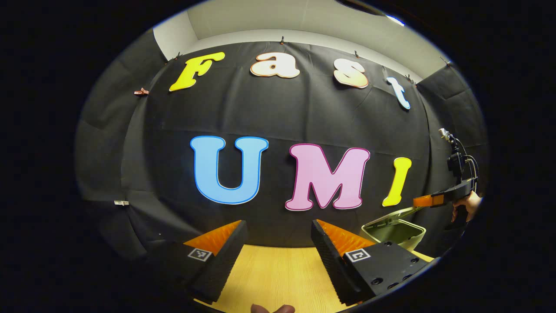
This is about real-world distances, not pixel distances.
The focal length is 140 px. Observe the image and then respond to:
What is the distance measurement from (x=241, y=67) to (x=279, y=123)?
0.452m

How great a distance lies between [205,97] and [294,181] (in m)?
0.594

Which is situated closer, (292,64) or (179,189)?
(179,189)

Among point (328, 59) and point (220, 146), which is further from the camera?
point (328, 59)

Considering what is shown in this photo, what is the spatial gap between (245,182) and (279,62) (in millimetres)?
721

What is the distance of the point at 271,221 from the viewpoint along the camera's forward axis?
0.556m

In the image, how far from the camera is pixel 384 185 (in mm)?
548

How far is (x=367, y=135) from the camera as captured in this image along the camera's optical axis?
0.545m

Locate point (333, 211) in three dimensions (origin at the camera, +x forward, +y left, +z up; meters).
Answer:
(0.557, -0.254, -0.270)

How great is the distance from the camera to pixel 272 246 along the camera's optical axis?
23.65 inches

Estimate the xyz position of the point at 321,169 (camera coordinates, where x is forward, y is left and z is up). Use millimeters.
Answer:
(537, -175, -50)

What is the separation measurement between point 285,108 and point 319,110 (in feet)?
0.484

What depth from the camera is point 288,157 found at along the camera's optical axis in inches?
20.95

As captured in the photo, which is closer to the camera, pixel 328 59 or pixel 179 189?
pixel 179 189

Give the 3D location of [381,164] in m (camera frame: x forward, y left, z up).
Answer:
(0.549, -0.511, -0.030)

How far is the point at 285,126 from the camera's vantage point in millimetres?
532

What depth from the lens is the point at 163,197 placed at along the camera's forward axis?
0.503 m

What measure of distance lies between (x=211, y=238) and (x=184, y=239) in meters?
0.809

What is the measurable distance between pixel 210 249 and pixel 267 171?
0.452 meters

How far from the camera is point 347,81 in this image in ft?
1.886

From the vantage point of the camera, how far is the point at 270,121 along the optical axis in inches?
20.98
